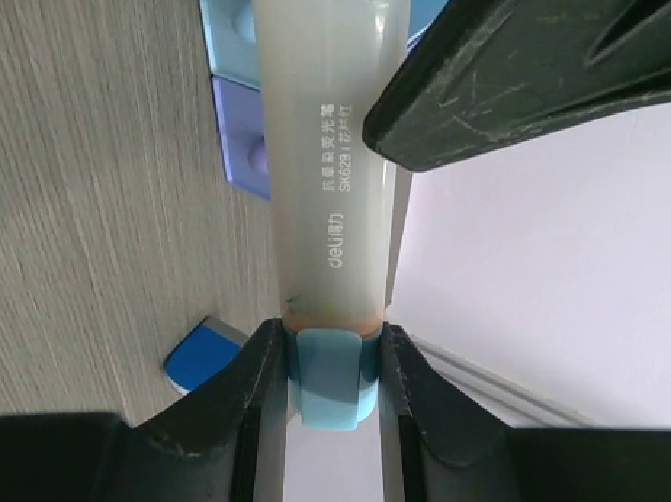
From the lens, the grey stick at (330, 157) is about 97 millimeters away.
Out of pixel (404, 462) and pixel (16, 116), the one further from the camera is pixel (16, 116).
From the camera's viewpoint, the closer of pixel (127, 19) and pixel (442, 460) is pixel (442, 460).
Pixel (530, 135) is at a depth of 92 millimeters.
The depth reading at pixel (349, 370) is 128 millimeters.
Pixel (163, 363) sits 370 millimeters from the camera.
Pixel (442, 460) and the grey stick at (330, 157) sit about 57 millimeters from each other.
